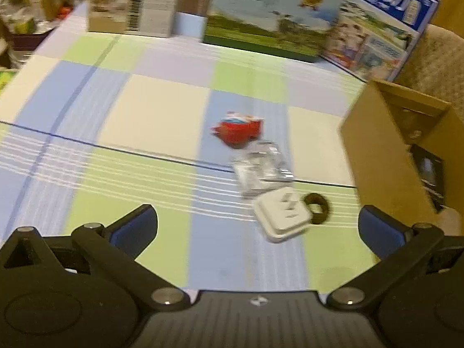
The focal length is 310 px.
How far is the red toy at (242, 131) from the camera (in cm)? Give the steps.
Physical span ≈ 6.8 cm
Edges: (216, 126), (260, 135)
Apparent span = √((260 − 216)² + (135 − 126)²) = 45 px
Depth = focal length × physical span ÷ apparent span = 310 × 6.8 ÷ 45 = 46.8 cm
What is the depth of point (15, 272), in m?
0.05
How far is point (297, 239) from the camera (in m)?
0.38
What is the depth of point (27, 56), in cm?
86.7
